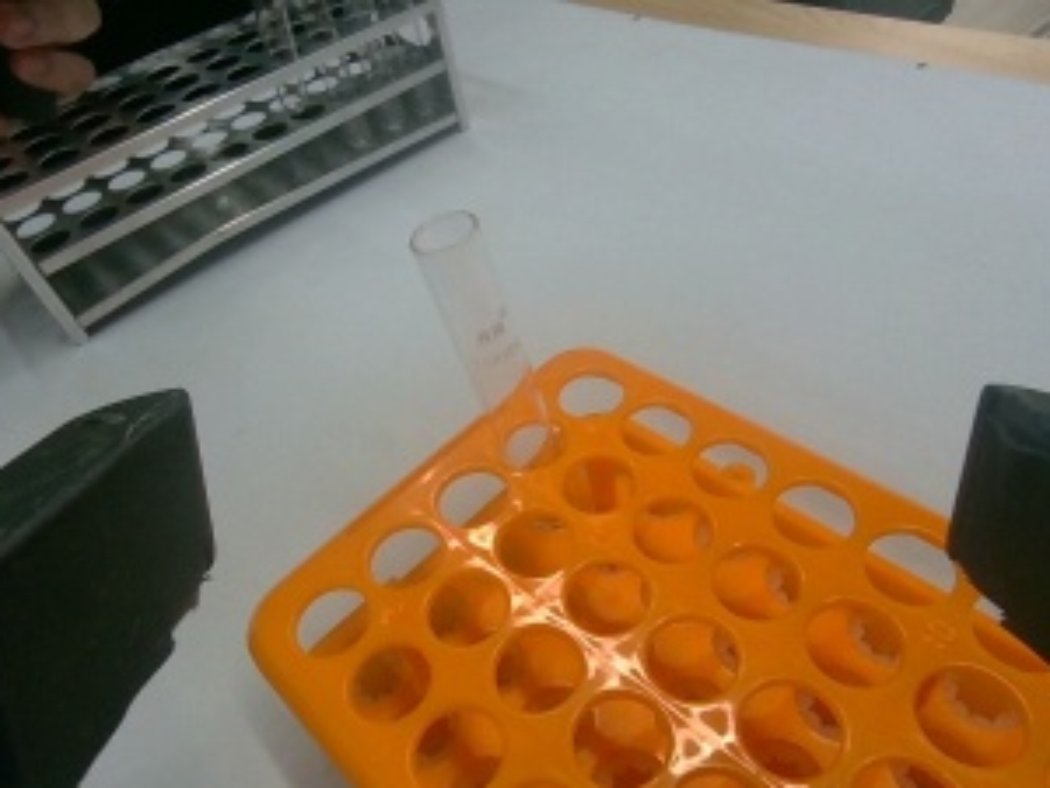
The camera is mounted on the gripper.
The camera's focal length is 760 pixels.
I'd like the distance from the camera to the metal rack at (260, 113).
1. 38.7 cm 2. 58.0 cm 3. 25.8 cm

1

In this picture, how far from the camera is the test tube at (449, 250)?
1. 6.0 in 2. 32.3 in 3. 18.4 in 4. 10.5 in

1

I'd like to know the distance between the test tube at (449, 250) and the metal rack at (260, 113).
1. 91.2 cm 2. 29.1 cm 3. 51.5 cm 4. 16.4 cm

2

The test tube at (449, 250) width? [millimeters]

12 mm

